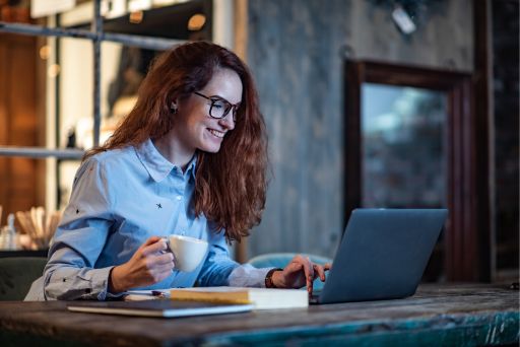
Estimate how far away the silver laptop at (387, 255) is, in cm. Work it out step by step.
Edges: (311, 301), (447, 211)
Actual size ~ 35.3 cm
Size in pixels = sqrt((447 - 311)**2 + (301 - 211)**2) = 163 px
Focal length ~ 1120 px
Distance from the camera = focal length * actual size / size in pixels = 1120 * 35.3 / 163 = 242.6 cm
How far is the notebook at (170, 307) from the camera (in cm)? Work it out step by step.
Edges: (67, 308), (252, 308)
Actual size ~ 34.4 cm
Size in pixels = 252 - 67 = 185 px
Distance from the camera = focal length * actual size / size in pixels = 1120 * 34.4 / 185 = 208.3 cm
